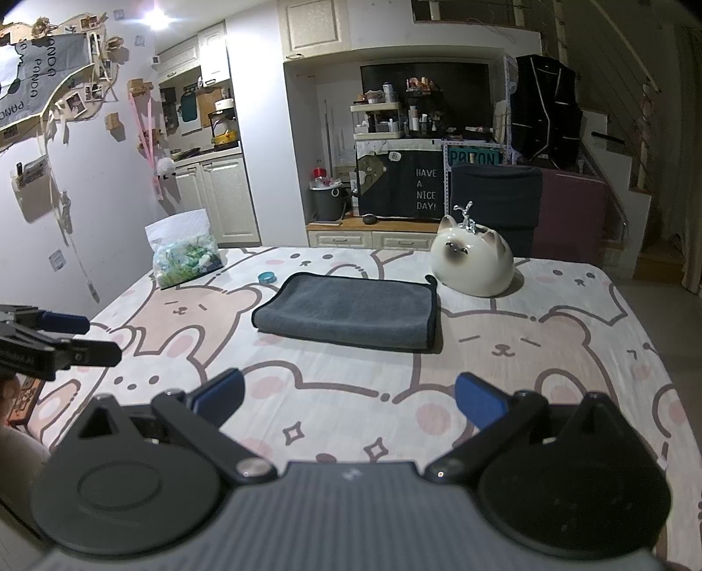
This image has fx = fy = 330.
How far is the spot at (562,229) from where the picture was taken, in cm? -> The spot at (562,229) sits about 166.4 centimeters away.
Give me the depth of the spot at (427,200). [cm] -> The depth is 215.2 centimeters.
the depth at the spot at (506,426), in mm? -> The camera is 69 millimeters from the spot at (506,426).
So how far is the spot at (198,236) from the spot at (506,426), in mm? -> Best guess: 824 millimeters.
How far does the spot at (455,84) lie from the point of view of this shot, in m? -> The spot at (455,84) sits about 1.900 meters away.
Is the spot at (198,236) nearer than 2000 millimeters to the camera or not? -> yes
